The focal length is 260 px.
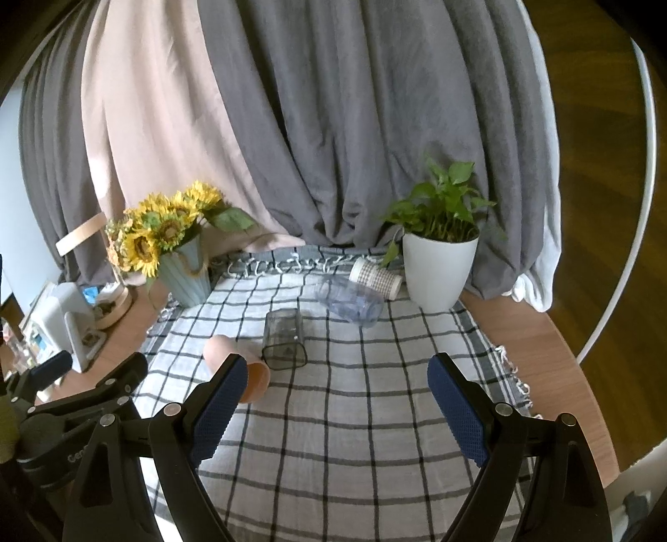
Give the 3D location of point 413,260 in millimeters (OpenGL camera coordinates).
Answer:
(134, 32, -415)

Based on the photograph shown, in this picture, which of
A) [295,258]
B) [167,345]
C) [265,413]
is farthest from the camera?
[295,258]

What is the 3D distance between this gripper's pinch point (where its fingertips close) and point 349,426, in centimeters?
19.9

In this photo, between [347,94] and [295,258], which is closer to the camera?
[347,94]

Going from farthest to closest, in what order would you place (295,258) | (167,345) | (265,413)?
(295,258) → (167,345) → (265,413)

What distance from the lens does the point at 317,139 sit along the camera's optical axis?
0.470m

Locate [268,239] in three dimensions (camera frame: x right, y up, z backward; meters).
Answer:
(-0.166, 0.100, -0.623)

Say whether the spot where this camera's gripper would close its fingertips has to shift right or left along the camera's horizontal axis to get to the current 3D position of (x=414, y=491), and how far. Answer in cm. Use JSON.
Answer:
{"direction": "right", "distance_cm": 8.3}

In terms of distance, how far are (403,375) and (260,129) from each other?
0.518 meters

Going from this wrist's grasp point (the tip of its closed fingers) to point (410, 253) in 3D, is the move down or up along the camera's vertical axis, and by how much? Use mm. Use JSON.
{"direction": "up", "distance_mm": 81}

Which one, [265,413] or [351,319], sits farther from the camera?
[351,319]

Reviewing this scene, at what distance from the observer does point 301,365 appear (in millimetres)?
354

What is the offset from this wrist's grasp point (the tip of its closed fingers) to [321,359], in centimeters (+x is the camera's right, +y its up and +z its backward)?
(-2.0, -8.1, -23.6)

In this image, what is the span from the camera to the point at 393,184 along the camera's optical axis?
1.687ft

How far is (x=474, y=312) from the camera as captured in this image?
0.446m

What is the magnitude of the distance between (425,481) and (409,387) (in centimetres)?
13.6

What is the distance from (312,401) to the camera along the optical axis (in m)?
0.303

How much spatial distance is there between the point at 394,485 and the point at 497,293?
427mm

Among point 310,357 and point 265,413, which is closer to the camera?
point 265,413

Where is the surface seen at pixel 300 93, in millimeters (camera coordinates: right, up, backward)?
(-64, 358, -393)

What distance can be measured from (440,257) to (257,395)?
0.337 m

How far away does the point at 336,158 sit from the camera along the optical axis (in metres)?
0.508

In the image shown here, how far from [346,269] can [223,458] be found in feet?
1.488

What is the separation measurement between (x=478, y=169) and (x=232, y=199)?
523 millimetres

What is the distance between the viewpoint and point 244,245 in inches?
24.29

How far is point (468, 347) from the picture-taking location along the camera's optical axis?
1.204 feet

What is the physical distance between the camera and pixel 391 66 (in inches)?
14.02
